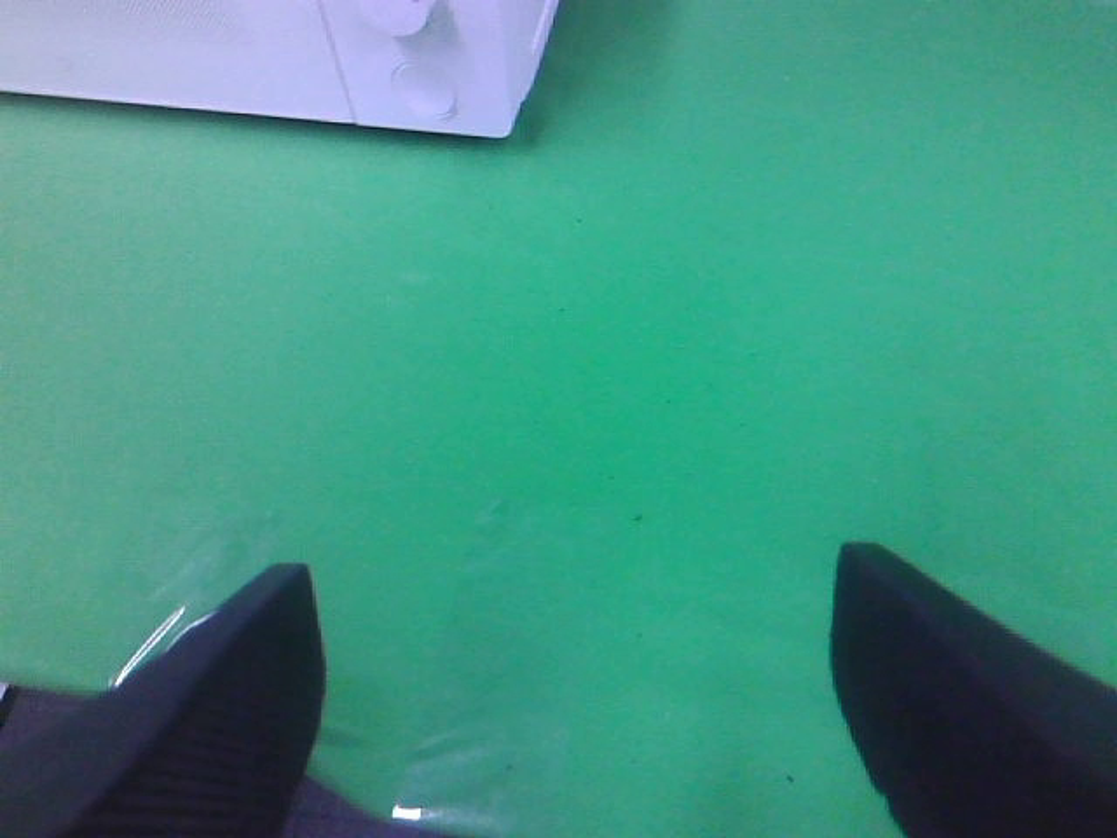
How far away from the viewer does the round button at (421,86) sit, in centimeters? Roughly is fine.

~46 cm.

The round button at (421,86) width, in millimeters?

~33 mm.

